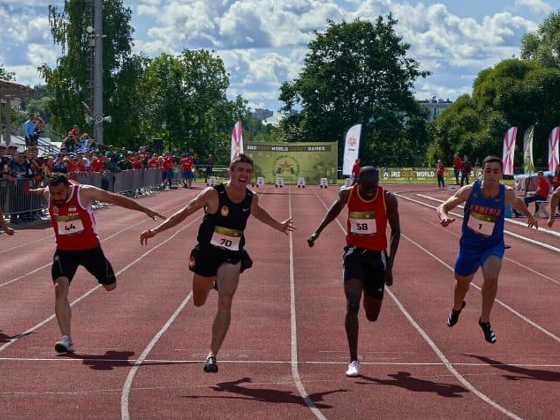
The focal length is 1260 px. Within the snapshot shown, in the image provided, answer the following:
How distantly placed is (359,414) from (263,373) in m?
1.92

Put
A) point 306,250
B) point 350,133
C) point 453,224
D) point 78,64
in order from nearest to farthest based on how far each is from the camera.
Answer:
point 306,250
point 453,224
point 350,133
point 78,64

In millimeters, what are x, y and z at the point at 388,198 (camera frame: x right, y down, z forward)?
(956, -100, 11098)

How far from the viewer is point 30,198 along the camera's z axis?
107 feet

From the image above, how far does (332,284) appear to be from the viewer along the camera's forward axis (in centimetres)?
1851

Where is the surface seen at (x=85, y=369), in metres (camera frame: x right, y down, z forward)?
(-1.67, 1.37, 10.83)

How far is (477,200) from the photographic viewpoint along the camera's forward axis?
1249 centimetres

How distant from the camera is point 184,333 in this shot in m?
13.1

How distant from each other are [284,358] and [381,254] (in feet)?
4.47

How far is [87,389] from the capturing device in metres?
9.89

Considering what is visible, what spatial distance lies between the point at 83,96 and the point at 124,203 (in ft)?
222

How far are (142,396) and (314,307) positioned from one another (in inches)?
242

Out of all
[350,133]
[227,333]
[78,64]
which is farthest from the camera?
[78,64]

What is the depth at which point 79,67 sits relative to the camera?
3015 inches

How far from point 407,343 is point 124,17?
6817cm

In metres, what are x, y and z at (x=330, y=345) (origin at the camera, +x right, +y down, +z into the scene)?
(0.50, 1.33, 12.45)

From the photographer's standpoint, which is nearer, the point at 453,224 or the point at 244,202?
the point at 244,202

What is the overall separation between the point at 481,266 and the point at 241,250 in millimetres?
3006

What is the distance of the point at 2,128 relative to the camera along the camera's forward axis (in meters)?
54.9

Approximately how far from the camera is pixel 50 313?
48.2 ft

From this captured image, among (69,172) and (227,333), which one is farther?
(69,172)

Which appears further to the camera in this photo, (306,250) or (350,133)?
(350,133)

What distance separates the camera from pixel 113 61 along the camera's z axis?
78151 mm
